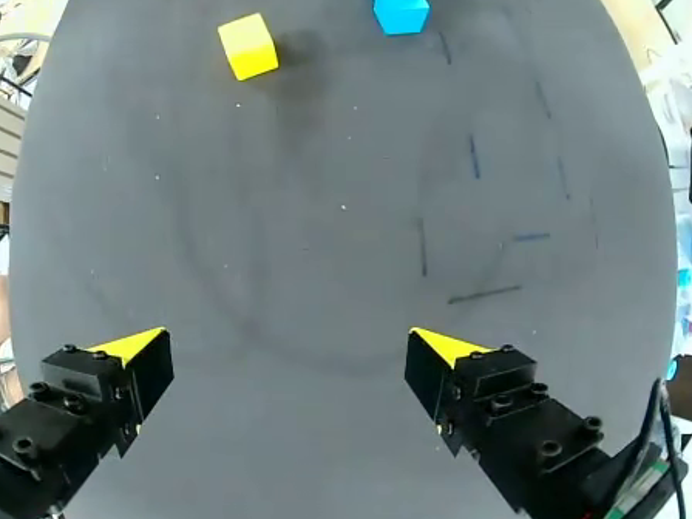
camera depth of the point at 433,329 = 19.6 cm.
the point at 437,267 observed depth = 19.7 cm.
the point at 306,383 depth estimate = 19.1 cm.
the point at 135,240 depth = 18.4 cm.
